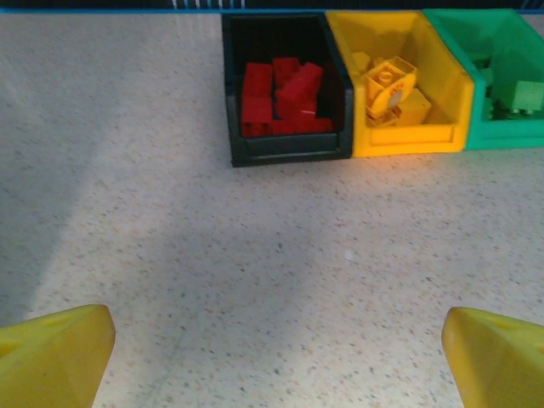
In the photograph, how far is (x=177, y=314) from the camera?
0.882 ft

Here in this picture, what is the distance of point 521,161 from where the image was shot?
37.6 centimetres

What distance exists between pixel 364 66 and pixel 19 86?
0.43 m

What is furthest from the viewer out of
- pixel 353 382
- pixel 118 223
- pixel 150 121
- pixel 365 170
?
pixel 150 121

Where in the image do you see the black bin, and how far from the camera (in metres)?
(289, 146), 0.322 metres

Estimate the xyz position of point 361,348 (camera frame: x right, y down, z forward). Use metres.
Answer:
(0.071, 0.115, 0.261)

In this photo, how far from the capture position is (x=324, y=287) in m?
0.29

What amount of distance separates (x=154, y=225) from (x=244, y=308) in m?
0.12

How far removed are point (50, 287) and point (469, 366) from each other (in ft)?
1.01

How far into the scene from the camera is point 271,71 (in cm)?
40.1

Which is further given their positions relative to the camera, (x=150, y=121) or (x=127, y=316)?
(x=150, y=121)

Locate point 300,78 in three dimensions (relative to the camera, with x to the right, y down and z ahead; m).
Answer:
(0.030, -0.131, 0.347)

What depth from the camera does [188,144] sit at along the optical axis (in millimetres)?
367

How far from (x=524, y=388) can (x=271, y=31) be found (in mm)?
401

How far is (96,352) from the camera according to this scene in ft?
0.28

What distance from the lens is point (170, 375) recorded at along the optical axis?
0.24 meters

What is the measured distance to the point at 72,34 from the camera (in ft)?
1.55

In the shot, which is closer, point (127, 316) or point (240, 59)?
point (127, 316)
